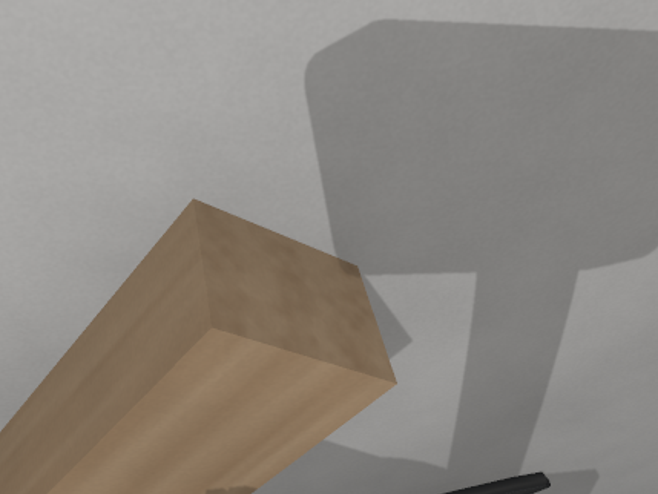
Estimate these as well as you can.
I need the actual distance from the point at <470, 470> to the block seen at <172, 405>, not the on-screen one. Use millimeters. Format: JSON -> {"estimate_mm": 122}
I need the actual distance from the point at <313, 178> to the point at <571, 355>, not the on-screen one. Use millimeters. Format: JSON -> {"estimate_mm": 86}
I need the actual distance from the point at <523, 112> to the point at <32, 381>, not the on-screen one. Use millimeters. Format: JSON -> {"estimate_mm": 95}
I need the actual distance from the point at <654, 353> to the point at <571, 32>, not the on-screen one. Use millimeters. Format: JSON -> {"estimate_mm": 99}
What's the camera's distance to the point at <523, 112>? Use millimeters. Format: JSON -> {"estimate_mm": 107}
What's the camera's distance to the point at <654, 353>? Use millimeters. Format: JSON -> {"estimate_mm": 171}
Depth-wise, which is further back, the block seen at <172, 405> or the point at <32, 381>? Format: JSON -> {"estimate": "point at <32, 381>"}
